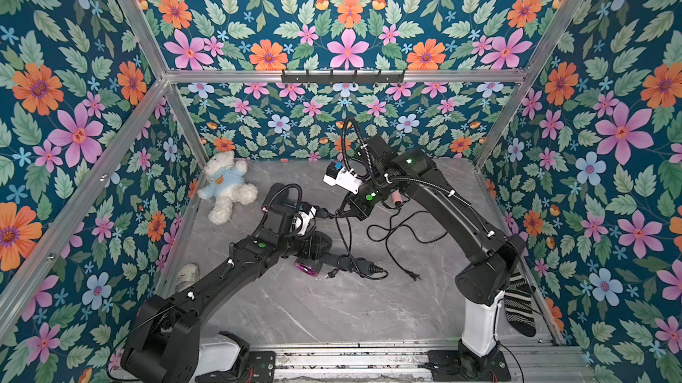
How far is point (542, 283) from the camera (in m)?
0.924
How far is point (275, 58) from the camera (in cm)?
91.7
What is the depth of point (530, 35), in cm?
86.6
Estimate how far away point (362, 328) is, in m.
0.816
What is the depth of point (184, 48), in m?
0.890
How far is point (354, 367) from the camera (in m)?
0.762
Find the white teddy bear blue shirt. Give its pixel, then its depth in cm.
(227, 184), 105.2 cm
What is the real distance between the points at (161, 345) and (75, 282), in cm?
40.5
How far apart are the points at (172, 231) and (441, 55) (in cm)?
109.2
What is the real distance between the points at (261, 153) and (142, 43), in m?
0.540
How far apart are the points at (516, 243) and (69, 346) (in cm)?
93.8
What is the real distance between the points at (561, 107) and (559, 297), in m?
0.566
